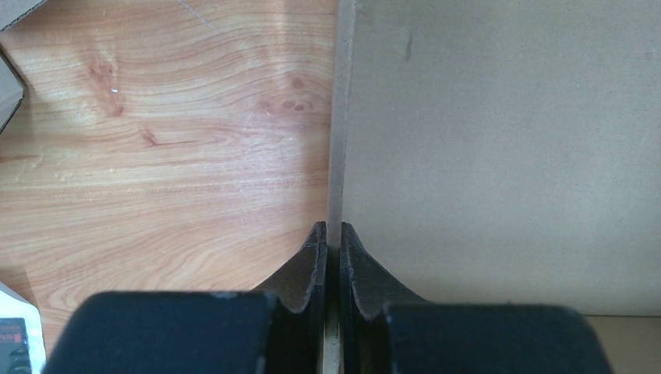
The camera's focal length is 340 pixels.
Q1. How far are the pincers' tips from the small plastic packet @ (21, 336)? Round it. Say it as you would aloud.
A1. twenty centimetres

